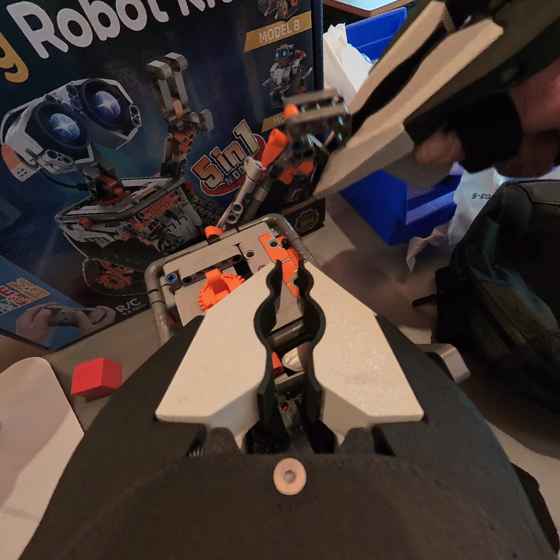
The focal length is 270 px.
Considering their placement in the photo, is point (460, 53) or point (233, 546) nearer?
point (233, 546)

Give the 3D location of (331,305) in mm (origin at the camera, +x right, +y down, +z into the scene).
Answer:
(20, 10, 99)

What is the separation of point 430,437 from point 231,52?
0.21 meters

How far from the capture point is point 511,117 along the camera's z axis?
109mm

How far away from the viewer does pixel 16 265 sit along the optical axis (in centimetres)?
20.2

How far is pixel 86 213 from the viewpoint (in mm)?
196

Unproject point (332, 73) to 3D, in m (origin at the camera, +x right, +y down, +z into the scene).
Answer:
(0.050, -0.191, 0.255)

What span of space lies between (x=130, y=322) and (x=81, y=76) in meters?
0.21

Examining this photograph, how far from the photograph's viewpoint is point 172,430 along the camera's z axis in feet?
0.20

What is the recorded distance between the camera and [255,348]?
81 mm

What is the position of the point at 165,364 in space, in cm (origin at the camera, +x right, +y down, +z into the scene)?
(-3.3, 2.5, 7.7)

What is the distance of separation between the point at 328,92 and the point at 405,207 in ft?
0.41

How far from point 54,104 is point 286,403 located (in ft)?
0.68

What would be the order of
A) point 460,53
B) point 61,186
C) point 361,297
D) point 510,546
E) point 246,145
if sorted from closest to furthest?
1. point 510,546
2. point 460,53
3. point 61,186
4. point 246,145
5. point 361,297

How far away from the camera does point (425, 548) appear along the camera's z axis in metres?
0.04

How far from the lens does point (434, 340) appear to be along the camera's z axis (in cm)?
22.9

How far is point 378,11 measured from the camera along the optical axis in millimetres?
1535

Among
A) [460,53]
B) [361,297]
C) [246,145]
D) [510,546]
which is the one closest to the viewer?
[510,546]

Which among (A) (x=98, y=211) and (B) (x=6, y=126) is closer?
(B) (x=6, y=126)

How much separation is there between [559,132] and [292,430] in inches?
8.42

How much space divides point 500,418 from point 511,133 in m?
0.20

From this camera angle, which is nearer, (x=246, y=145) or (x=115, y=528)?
(x=115, y=528)

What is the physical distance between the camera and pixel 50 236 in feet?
0.65
